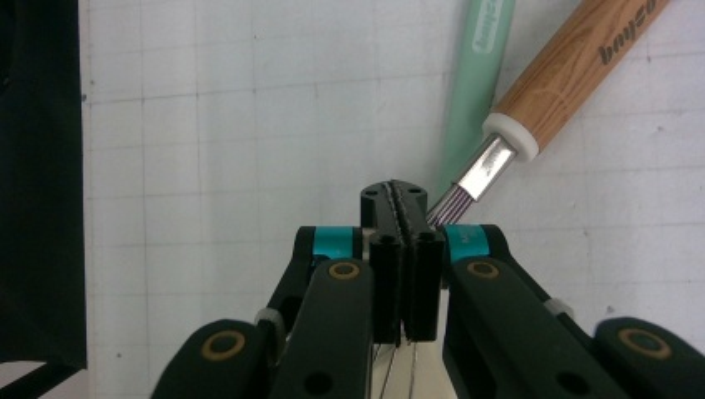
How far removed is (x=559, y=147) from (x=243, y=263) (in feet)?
0.405

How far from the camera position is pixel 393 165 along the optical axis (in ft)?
0.438

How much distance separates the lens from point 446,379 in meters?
0.122

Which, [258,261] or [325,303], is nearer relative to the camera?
[325,303]

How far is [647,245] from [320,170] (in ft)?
0.386

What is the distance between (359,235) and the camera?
0.081 m

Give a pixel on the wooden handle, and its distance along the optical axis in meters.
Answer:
(574, 64), 0.112 meters

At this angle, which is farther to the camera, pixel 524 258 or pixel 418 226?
pixel 524 258

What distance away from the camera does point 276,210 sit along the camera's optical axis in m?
0.138

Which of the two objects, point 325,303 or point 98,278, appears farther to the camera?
point 98,278

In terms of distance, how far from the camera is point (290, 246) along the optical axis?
0.137 meters

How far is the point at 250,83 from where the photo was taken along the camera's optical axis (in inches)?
5.53

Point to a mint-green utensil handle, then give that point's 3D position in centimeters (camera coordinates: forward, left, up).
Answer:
[474, 82], at (12.4, -4.2, 4.0)

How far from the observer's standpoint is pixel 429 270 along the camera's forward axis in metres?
0.076

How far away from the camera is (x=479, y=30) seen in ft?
0.406

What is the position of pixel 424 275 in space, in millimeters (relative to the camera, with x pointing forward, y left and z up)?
(76, -15, -16)

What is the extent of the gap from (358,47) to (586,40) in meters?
0.075

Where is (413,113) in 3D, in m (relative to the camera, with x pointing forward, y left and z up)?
(0.133, -0.022, 0.031)
